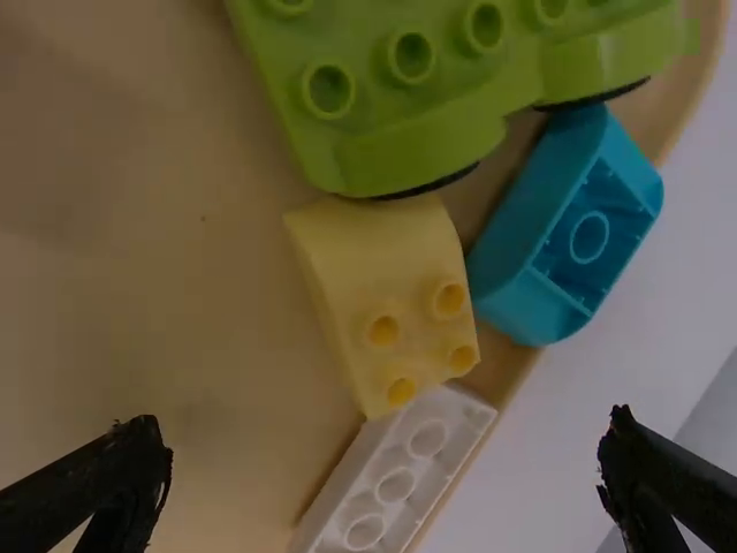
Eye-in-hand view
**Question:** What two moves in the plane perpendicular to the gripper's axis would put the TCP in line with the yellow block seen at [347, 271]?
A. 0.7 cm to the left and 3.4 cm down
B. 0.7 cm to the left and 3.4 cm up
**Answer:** B

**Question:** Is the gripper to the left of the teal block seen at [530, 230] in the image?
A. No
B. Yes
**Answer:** B

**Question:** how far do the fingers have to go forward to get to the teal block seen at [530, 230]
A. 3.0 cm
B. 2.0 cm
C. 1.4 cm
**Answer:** A

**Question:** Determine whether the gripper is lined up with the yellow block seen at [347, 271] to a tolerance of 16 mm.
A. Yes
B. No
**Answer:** B

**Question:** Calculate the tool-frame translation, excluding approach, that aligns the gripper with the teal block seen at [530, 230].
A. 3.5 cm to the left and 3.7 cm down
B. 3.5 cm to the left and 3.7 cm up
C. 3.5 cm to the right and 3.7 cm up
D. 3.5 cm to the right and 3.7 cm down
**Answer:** C

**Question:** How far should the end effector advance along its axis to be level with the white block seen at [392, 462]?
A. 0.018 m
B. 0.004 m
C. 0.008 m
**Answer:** A

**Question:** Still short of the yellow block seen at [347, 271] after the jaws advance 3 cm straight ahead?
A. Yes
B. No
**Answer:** B

